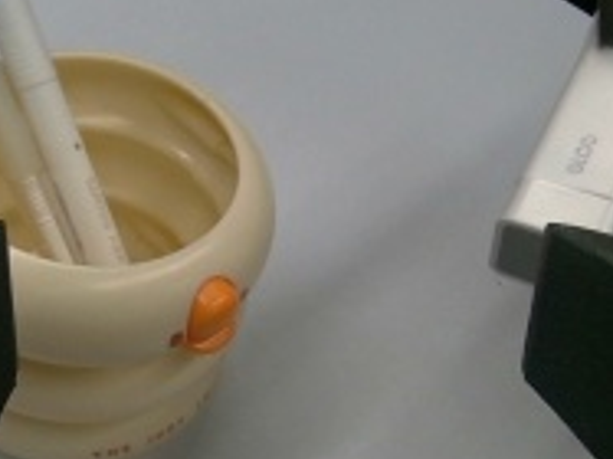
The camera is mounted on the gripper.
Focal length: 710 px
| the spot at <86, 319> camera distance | 6.3 inches |
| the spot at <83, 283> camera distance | 6.2 inches |
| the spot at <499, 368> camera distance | 12.0 inches |
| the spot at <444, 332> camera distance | 12.1 inches |
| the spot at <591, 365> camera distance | 3.6 inches |
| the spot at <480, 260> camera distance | 13.5 inches |
